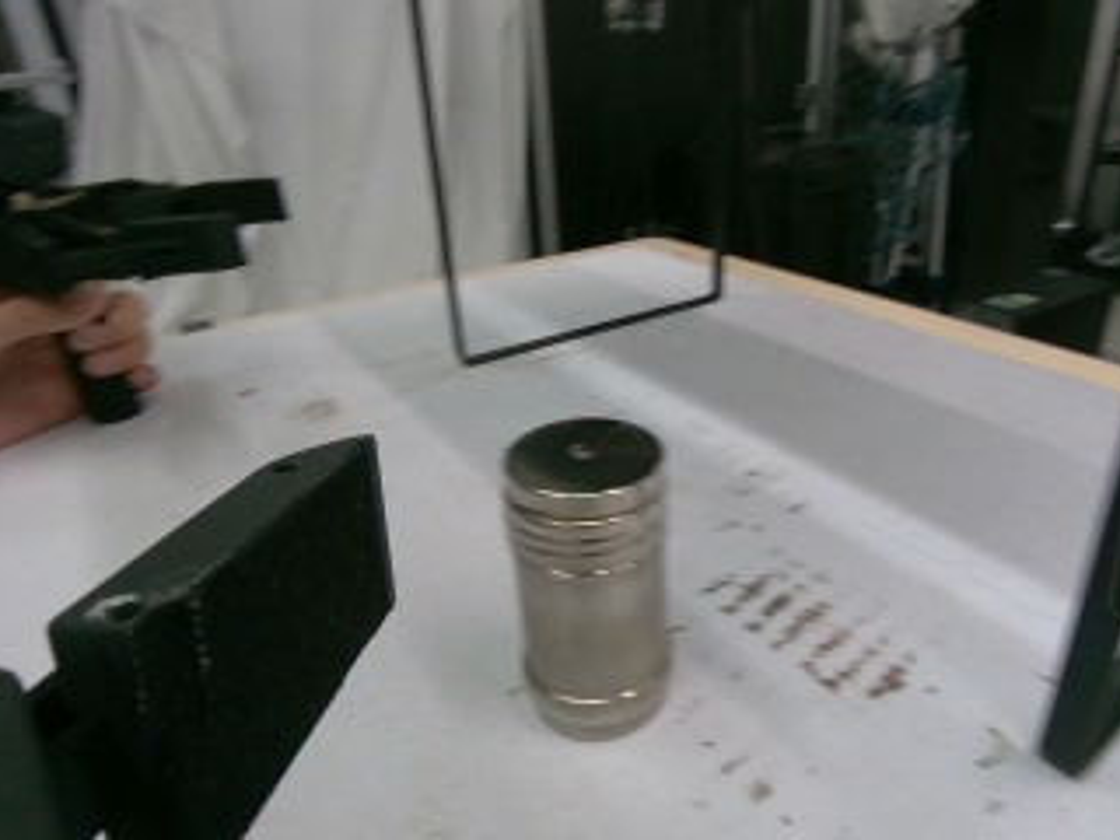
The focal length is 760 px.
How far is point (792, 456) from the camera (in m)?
0.35
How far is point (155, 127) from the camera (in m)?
1.42
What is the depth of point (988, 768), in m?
0.20
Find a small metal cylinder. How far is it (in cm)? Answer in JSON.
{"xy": [582, 575], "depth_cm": 17.9}
